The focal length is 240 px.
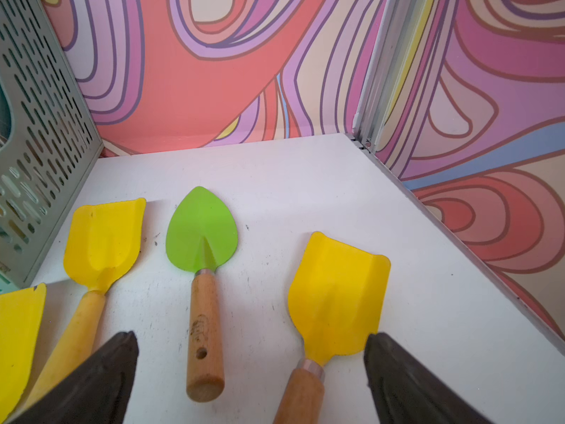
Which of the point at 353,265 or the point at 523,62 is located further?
the point at 523,62

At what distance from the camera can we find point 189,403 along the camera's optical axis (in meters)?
0.147

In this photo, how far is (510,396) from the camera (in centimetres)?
17.7

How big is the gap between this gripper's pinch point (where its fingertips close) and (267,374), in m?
0.090

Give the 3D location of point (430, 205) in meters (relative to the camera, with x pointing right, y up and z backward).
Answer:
(0.206, 0.009, -0.362)

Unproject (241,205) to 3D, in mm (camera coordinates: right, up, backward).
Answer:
(-52, 8, -286)

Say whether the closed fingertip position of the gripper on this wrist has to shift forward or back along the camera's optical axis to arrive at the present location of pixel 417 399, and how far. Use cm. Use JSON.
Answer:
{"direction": "back", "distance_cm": 3.0}

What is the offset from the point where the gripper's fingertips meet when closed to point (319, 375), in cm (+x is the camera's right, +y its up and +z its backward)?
(3.3, -4.5, -5.9)

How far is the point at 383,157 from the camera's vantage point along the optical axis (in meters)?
0.440

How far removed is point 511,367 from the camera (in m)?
0.190

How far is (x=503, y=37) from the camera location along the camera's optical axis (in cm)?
26.0

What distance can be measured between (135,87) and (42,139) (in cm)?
14.8

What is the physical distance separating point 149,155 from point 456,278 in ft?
1.364

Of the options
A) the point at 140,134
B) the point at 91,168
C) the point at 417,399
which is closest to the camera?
the point at 417,399

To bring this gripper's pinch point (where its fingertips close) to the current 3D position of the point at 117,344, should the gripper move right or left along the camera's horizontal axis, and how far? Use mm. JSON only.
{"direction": "left", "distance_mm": 50}

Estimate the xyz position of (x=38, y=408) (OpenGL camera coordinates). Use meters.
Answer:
(-0.066, -0.050, -0.057)

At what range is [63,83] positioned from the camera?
27.6 cm

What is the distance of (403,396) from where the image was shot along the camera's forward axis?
71mm

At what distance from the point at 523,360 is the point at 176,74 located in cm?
46.4

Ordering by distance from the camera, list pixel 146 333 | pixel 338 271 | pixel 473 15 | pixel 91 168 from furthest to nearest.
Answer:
1. pixel 91 168
2. pixel 473 15
3. pixel 338 271
4. pixel 146 333

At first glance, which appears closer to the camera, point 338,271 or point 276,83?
point 338,271

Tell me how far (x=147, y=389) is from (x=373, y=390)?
0.478 feet

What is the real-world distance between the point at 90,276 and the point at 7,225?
7.8 centimetres

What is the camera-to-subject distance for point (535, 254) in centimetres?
25.8

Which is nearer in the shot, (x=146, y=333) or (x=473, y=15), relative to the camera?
(x=146, y=333)

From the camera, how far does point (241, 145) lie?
0.396 metres

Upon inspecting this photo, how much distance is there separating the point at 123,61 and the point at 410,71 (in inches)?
16.15
